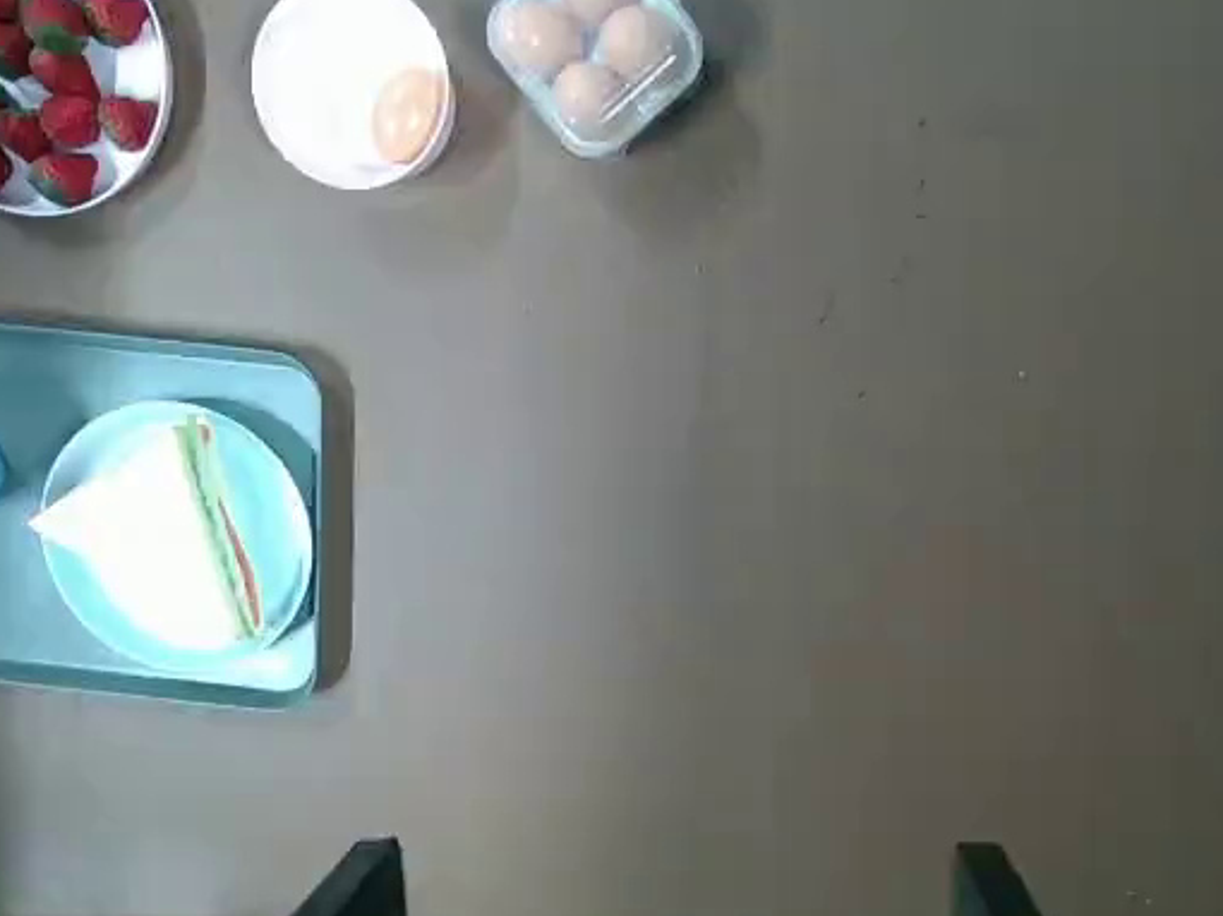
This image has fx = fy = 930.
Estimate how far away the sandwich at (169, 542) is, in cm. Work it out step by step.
Real span ≈ 13.2 cm
Edges: (116, 468), (241, 641)
Span in pixels = √((241 - 116)² + (641 - 468)²) = 213 px
Distance = focal length × real span / span in pixels = 930 × 13.2 / 213 = 57.6 cm
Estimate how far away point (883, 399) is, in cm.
60.7
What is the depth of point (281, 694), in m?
0.65
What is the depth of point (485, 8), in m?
0.57
